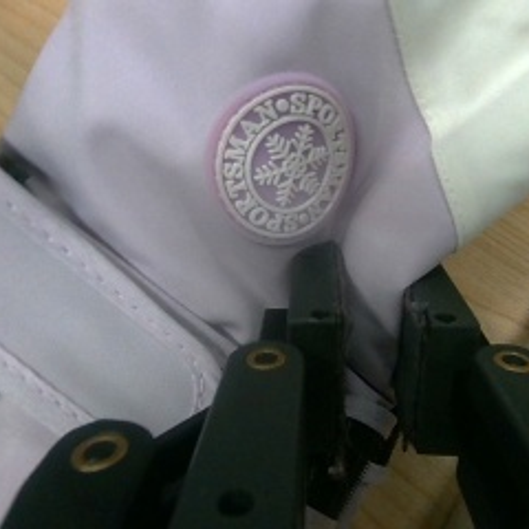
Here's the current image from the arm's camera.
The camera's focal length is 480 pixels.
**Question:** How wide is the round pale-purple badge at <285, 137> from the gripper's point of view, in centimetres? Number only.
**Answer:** 2.9

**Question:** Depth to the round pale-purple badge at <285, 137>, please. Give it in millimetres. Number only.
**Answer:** 86

